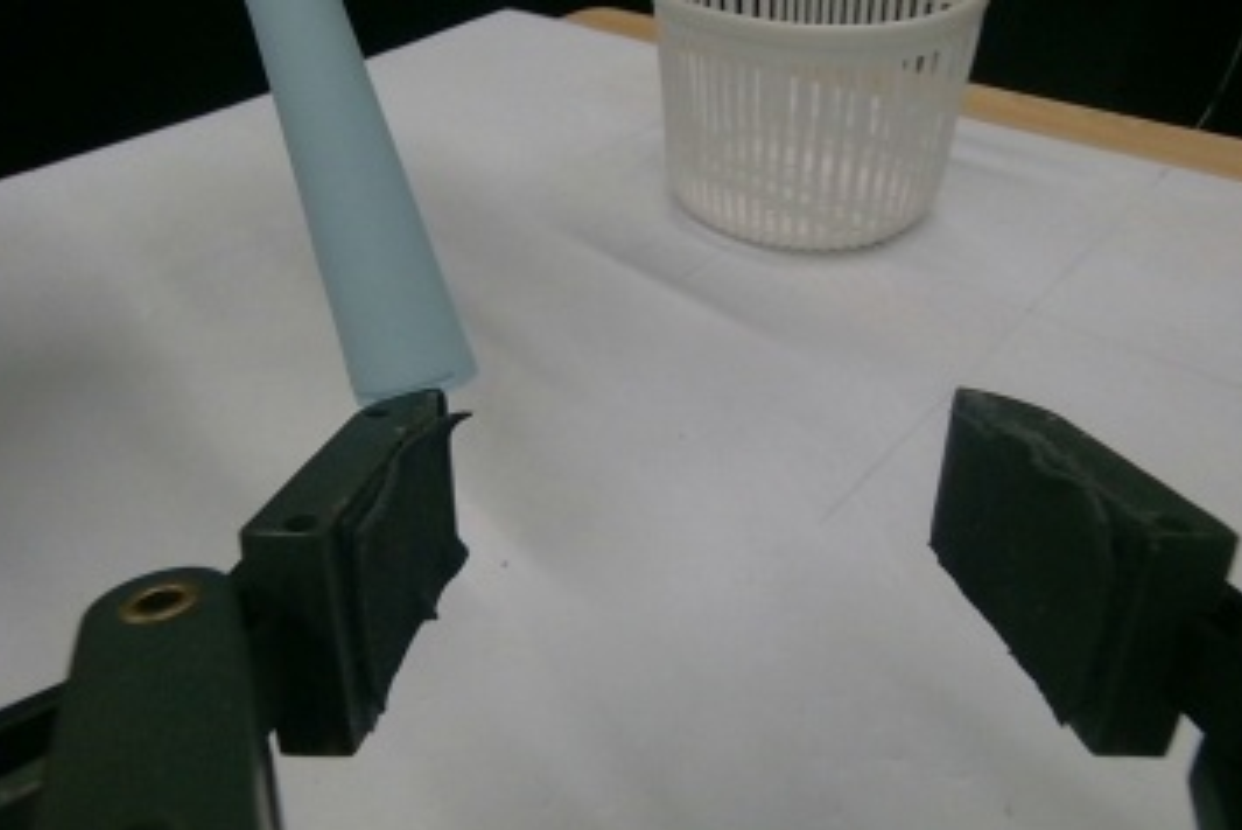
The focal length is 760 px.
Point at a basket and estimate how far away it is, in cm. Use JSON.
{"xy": [813, 85], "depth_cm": 27.1}
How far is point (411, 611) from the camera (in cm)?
8.5
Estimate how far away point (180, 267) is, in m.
0.359
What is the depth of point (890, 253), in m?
0.321
